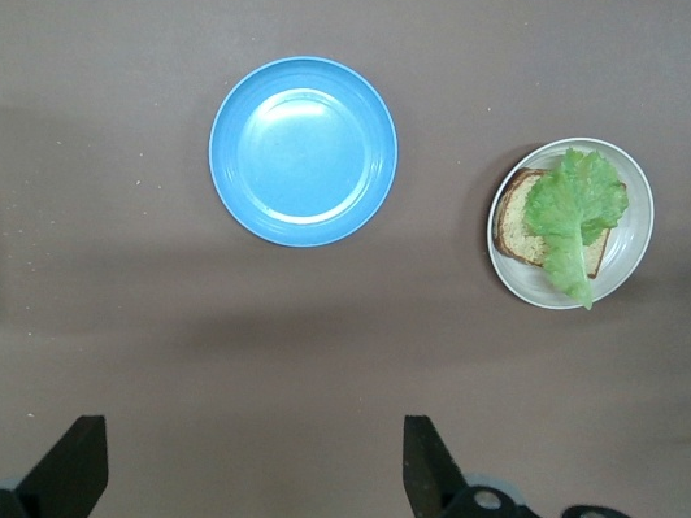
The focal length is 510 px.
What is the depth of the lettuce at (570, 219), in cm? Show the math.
Physical size ≈ 15.1 cm
Edge pixels: (549, 279), (595, 151)
Size in pixels = √((595 - 549)² + (279 - 151)²) = 136 px
Distance from the camera = focal length · physical size / size in pixels = 510 · 15.1 / 136 = 56.6 cm
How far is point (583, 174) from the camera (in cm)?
54.7
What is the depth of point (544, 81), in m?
0.563
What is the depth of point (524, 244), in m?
0.570
